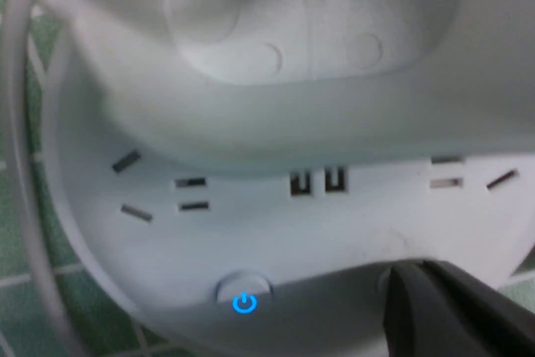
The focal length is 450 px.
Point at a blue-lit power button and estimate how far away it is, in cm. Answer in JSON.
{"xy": [244, 291], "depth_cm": 12.0}
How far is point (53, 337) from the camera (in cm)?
16.3
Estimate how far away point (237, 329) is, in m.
0.128
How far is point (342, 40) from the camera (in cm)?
10.2
